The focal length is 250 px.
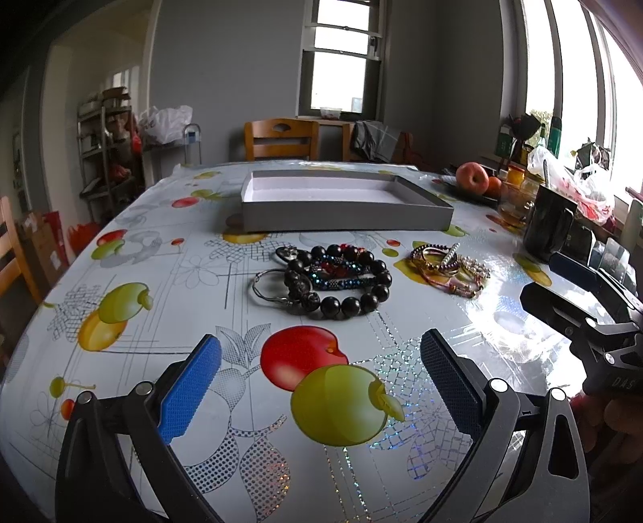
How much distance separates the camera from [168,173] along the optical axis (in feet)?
4.058

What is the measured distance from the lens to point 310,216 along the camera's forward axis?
0.285 metres

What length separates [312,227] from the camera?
29.4cm

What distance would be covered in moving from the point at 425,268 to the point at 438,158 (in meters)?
1.457

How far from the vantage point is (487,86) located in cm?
80.5

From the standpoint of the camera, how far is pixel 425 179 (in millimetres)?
672

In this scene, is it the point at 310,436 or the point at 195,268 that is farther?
the point at 195,268

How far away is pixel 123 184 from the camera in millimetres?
1843

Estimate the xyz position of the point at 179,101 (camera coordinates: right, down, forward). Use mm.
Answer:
(-828, -954, 1028)

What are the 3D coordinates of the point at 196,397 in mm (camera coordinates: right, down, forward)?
(-49, 52, 79)

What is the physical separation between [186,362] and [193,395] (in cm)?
1.3

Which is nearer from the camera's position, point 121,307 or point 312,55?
point 121,307

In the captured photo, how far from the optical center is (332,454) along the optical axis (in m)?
0.095

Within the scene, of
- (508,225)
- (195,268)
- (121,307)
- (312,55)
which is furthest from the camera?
(312,55)

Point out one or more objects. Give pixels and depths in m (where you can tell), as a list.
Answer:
- shallow grey box (345, 215): 0.293 m
- black mug (546, 225)
- dark beaded bracelets (342, 282)

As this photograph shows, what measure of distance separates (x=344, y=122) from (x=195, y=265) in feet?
4.390

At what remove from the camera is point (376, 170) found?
2.251ft

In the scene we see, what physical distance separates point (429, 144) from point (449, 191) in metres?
1.116
